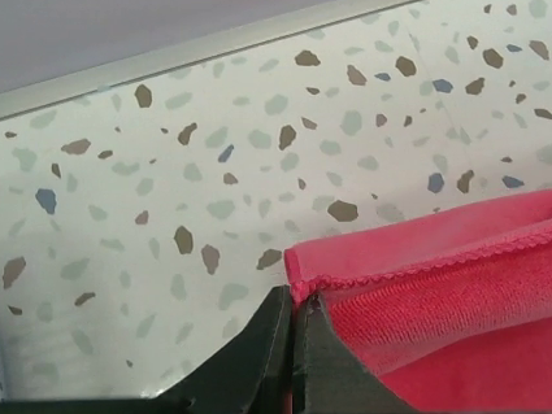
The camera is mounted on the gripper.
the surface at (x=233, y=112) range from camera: 388 mm.
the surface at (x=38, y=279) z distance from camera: 356 mm.
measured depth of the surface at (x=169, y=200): 368 mm.
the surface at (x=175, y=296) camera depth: 346 mm.
